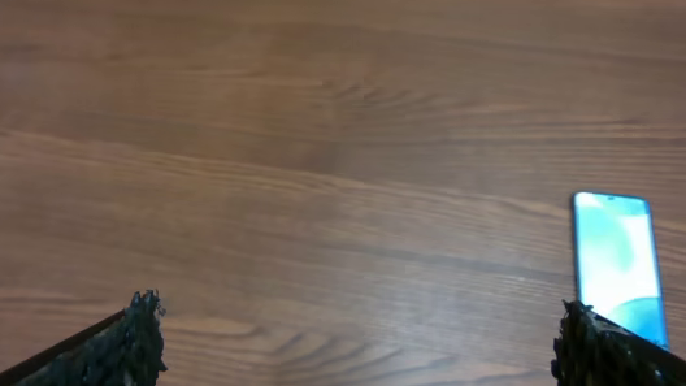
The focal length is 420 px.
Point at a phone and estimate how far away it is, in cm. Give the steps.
Pixel: (616, 261)
Opposite edges: (577, 276), (658, 265)
Span in the image = √((658 − 577)² + (276 − 265)²) = 82 px
Real span ≈ 8.0 cm
Distance from the camera = focal length × real span ÷ span in the image = 420 × 8.0 ÷ 82 = 41.0 cm
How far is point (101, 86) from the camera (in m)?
0.503
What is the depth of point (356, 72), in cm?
51.0
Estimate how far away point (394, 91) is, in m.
0.499
